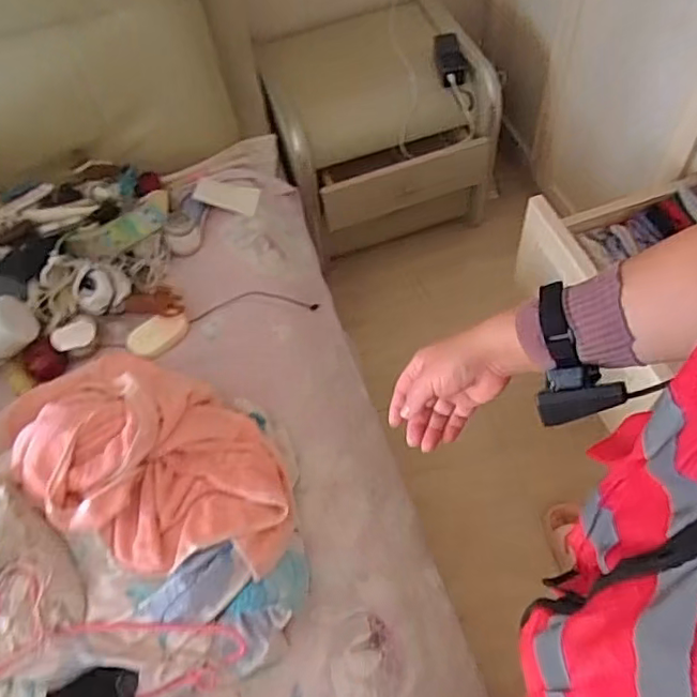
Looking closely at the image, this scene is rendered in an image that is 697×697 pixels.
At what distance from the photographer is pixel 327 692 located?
780 mm

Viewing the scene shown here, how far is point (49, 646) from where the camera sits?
74.1 cm

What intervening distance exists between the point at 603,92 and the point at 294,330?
816 mm

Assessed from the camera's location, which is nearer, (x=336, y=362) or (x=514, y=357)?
(x=514, y=357)

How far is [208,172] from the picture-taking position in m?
1.227

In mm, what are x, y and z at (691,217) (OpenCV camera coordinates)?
(605, -231, 1093)

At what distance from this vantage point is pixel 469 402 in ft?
2.067

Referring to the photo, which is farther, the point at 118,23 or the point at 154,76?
the point at 154,76

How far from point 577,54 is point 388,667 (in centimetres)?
130.2

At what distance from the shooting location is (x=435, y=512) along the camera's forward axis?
1317mm

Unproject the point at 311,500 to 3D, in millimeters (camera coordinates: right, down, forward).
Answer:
(-55, 220, 905)

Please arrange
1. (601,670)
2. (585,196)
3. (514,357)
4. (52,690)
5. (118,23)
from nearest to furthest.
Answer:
(601,670), (514,357), (52,690), (118,23), (585,196)

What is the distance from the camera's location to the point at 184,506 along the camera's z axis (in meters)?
0.792

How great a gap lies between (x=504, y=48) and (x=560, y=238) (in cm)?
84.5

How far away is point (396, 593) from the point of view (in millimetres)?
856

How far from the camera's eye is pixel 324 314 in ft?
3.818

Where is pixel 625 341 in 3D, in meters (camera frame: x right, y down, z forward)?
(0.212, -0.006, 0.476)

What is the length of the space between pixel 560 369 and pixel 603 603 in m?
0.184

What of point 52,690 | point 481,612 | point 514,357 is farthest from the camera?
point 481,612

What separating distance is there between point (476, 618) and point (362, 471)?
45.8 cm

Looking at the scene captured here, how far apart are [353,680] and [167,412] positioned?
0.413 m

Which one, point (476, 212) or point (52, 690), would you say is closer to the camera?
point (52, 690)

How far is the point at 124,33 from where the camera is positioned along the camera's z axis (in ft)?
3.635
